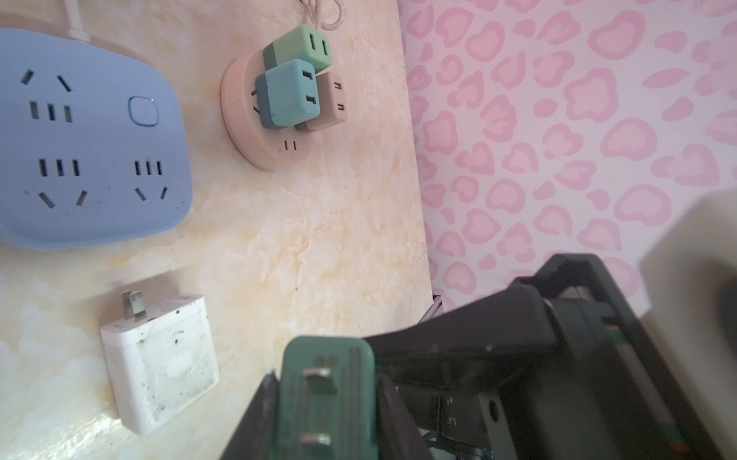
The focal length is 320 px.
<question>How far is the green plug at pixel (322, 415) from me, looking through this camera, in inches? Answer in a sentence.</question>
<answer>The green plug at pixel (322, 415) appears at a camera distance of 3.2 in.</answer>
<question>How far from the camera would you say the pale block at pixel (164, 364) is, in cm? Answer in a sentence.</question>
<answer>The depth of the pale block at pixel (164, 364) is 17.0 cm.</answer>
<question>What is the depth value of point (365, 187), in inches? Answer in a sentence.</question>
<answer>The z-distance from the camera to point (365, 187) is 18.8 in.</answer>
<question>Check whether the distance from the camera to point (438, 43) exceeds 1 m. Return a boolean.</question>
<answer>false</answer>
